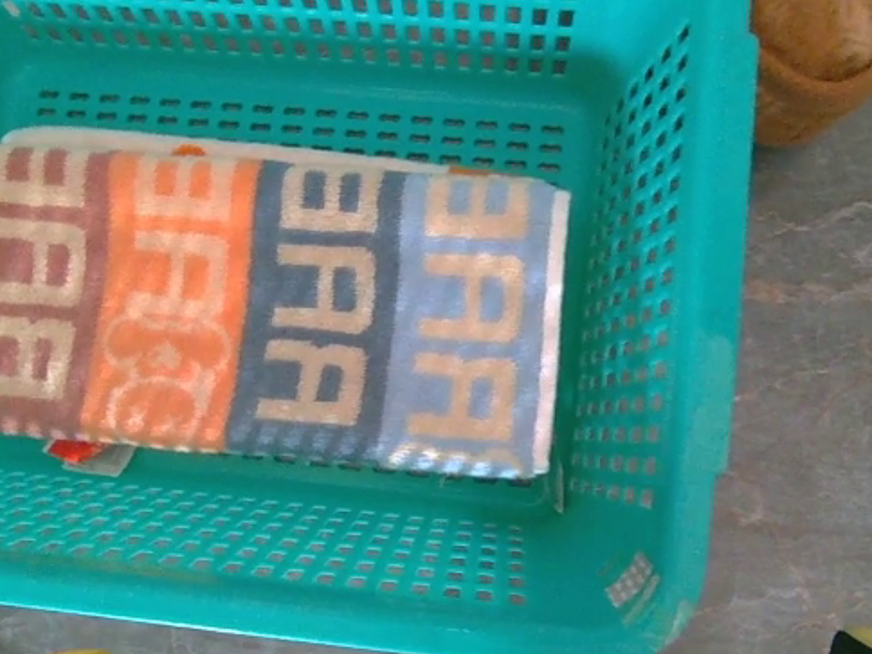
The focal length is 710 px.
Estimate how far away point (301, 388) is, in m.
0.282
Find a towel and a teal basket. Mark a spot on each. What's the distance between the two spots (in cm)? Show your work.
Towel: pixel (337, 312), depth ≈ 28.8 cm
Teal basket: pixel (602, 83), depth ≈ 30.5 cm
Difference in the image plane ≈ 15.1 cm
Depth difference = 30.5 - 28.8 = 1.7 cm
Straight-line distance = √(difference in the image plane² + depth difference²) = √(15.1² + 1.7²) = 15.2 cm
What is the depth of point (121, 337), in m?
0.291
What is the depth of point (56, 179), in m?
0.291
